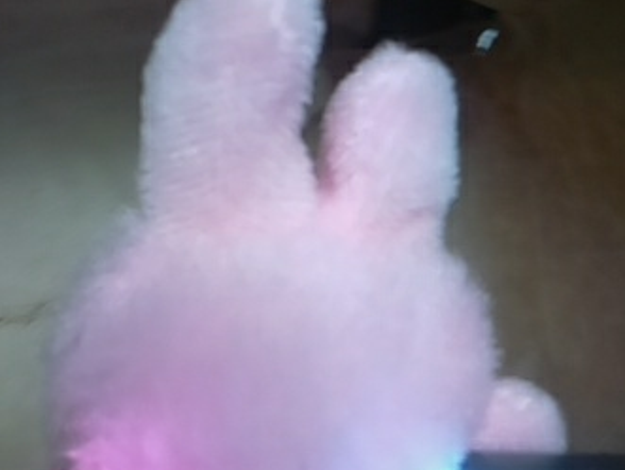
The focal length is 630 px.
How far away does point (2, 465) sit from the point where this was shot?
A. 0.113 m
B. 0.079 m
C. 0.056 m
D. 0.160 m
D. 0.160 m
In the actual world, point (17, 297) is how far from point (2, 465)?
A. 0.048 m
B. 0.153 m
C. 0.086 m
D. 0.027 m
A. 0.048 m
Find the distance between point (14, 342) and the camera.
A. 0.169 m
B. 0.310 m
A. 0.169 m
Estimate how far from the lens point (116, 38) is.
A. 0.186 m
B. 0.044 m
C. 0.090 m
A. 0.186 m
How far does the camera sit from point (17, 297)?
A. 0.116 m
B. 0.172 m
C. 0.078 m
B. 0.172 m
Camera-to-point (76, 138) range?
A. 0.185 m
B. 0.333 m
A. 0.185 m
If I'm looking through this camera, how far away is point (516, 157)?
A. 0.197 m
B. 0.117 m
A. 0.197 m
